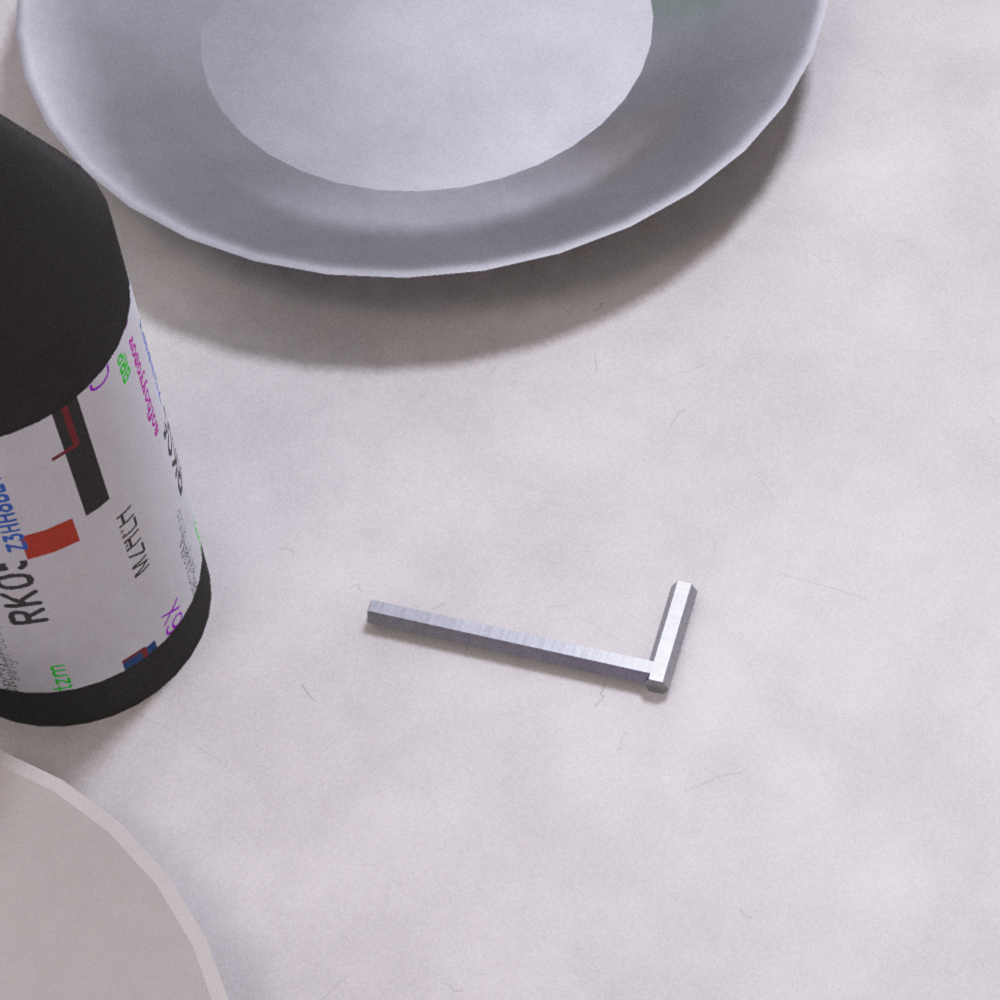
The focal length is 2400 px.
<question>Need to know the nearer one: the point at (405, 188) or the hex key near (556, 650).</question>
<answer>hex key near (556, 650)</answer>
<question>From the camera's point of view, is the point at (100, 38) or the point at (111, 568) farther away?</question>
<answer>point at (100, 38)</answer>
<question>At what distance from the camera does the point at (941, 447) appear? (Unit: centimeters) Digits only.</question>
<answer>56.6</answer>
<question>Estimate the camera's range to the point at (7, 781). (Unit: centimeters) Digits only.</question>
<answer>49.9</answer>
<question>Depth reading at the point at (545, 98)? (Unit: centimeters) Digits only.</question>
<answer>63.3</answer>
<question>How far does the camera sit from the point at (273, 429)? (Unit: centimeters) Digits only.</question>
<answer>57.9</answer>
<question>How far is the point at (100, 38) away from the hex key near (556, 650)? (Unit: centimeters) Digits only.</question>
<answer>22.4</answer>
